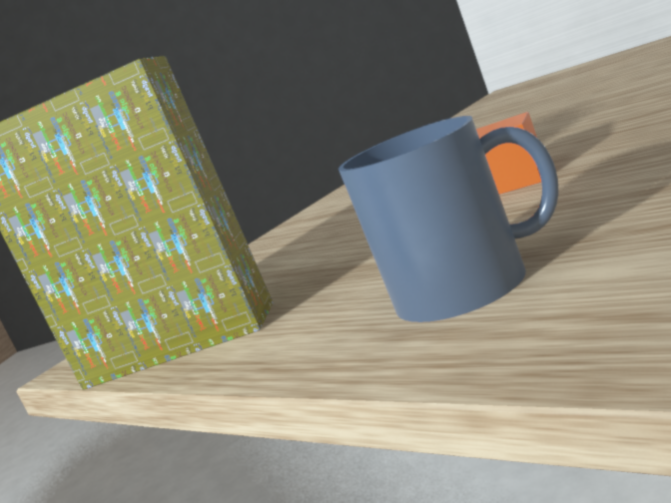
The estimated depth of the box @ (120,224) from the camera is 55.5cm.
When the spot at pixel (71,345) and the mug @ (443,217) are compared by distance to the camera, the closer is the mug @ (443,217).
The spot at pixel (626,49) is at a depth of 121.9cm.
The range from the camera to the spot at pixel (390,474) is 182.3cm.
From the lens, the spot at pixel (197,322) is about 57.3cm away.
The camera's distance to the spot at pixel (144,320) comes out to 57.7cm.
